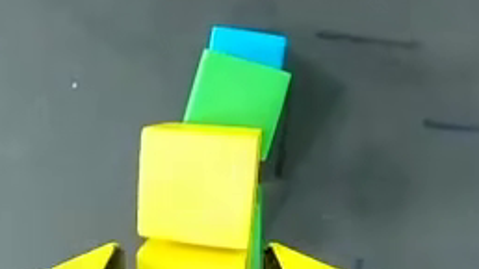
Would the blue cube at pixel (258,47) need a longer hook than the top yellow cube at pixel (197,175) to pull it in to the camera? Answer: Yes
Flicking between left and right images of a stereo camera here, which would appear to jump more: the top yellow cube at pixel (197,175) or the blue cube at pixel (258,47)? Answer: The top yellow cube
Counting pixel rows from the top of the image, which of the top yellow cube at pixel (197,175) or the blue cube at pixel (258,47) has the higher row index? Answer: The top yellow cube
